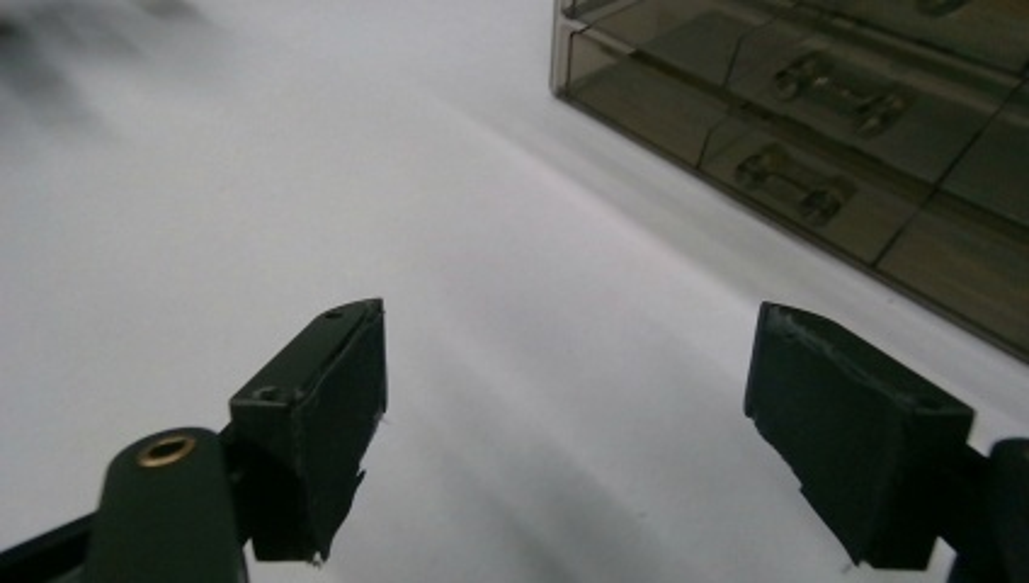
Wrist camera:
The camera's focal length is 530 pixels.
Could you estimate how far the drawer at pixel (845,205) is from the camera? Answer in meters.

0.171

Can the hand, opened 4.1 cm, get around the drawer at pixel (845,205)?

yep

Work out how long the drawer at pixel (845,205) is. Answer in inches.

2.7

